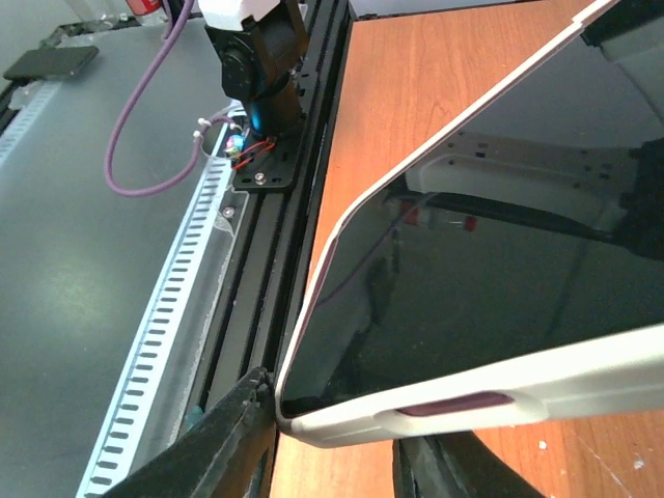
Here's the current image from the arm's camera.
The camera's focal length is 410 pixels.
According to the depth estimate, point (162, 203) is 18.4 in from the camera.
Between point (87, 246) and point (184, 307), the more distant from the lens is point (87, 246).
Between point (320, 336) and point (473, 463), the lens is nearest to point (473, 463).
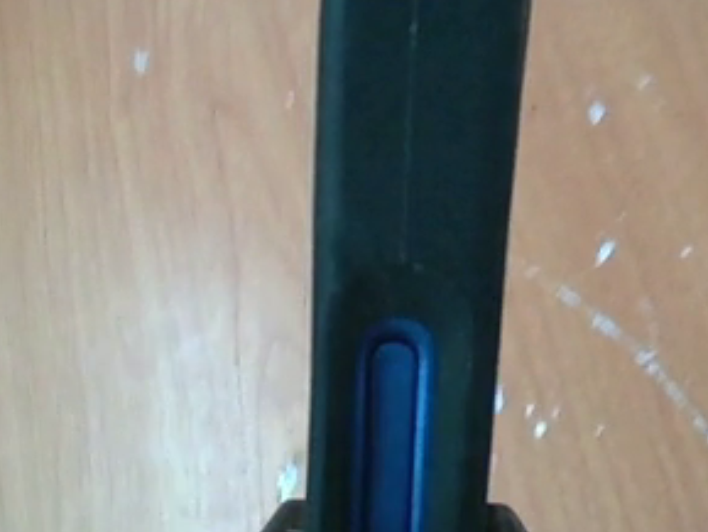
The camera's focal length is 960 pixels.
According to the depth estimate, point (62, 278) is 14.2 in from the camera.
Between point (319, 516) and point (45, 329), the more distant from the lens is point (45, 329).
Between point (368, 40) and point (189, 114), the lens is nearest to point (368, 40).
